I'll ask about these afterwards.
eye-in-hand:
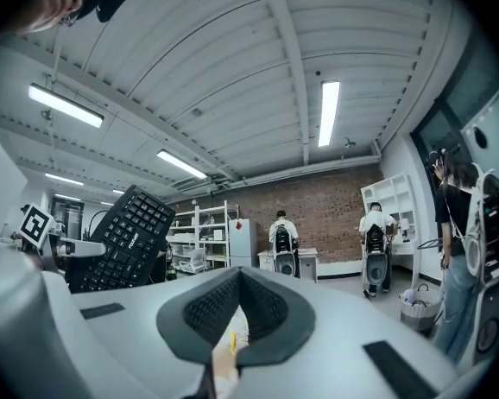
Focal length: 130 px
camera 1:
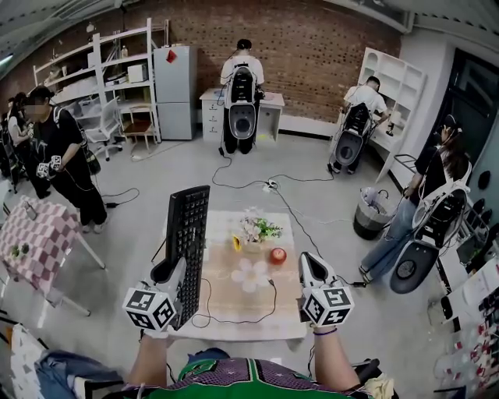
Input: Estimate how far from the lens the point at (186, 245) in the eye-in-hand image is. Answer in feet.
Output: 11.1
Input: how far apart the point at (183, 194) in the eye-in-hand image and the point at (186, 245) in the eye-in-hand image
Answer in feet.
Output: 6.7
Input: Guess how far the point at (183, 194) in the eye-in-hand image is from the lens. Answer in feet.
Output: 15.0
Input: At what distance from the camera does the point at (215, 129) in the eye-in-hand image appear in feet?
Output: 6.7
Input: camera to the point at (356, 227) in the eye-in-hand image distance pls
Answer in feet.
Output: 8.0
